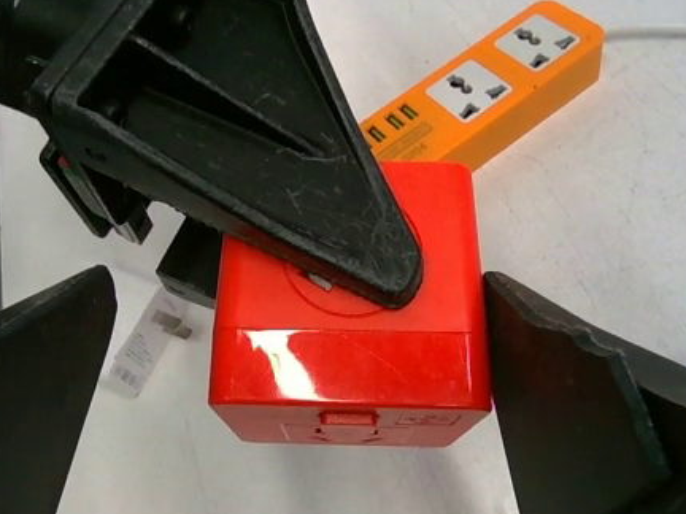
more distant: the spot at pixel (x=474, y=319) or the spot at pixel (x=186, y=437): the spot at pixel (x=186, y=437)
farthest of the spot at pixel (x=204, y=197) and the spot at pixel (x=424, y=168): the spot at pixel (x=424, y=168)
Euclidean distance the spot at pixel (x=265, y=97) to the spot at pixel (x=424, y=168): 1.6 inches
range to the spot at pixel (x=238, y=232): 5.3 inches
